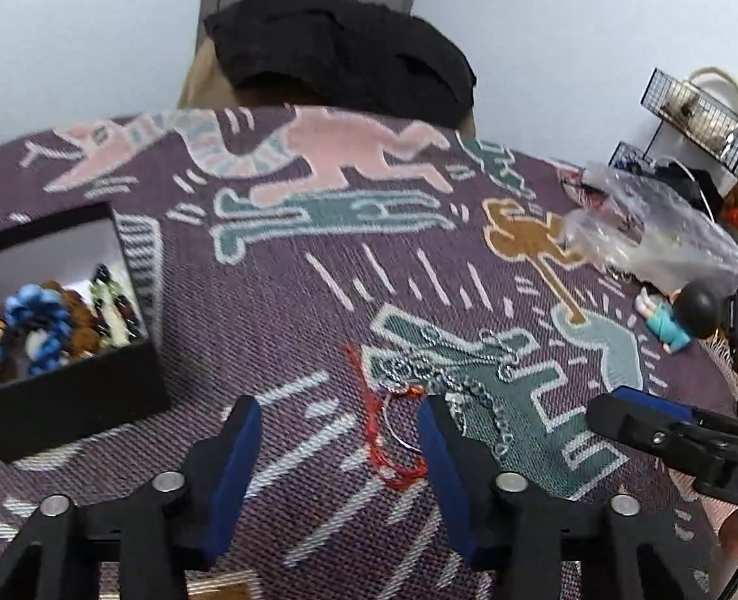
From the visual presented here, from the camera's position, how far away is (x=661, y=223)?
419mm

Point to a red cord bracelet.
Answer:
(386, 434)

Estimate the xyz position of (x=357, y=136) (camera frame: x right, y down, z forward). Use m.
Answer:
(-0.011, -0.186, 0.432)

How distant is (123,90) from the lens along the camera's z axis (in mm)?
1215

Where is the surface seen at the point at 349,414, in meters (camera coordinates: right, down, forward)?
(-0.010, 0.063, 0.214)

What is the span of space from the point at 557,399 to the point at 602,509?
0.209 meters

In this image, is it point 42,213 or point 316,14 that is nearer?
point 42,213

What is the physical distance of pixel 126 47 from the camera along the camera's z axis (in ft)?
3.570

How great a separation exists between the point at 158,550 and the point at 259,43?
2.043ft

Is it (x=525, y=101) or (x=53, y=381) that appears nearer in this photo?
(x=53, y=381)

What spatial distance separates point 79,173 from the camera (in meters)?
0.295

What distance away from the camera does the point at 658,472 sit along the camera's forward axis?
23.2 cm

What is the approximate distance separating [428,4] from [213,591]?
185.0 centimetres

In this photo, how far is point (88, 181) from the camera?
0.960 ft

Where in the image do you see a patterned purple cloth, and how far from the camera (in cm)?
(268, 304), 25.3 cm

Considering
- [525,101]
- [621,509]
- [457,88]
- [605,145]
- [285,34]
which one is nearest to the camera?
[621,509]

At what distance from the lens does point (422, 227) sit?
0.363 meters

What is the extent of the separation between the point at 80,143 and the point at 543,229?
20.40 inches

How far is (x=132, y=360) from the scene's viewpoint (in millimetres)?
144
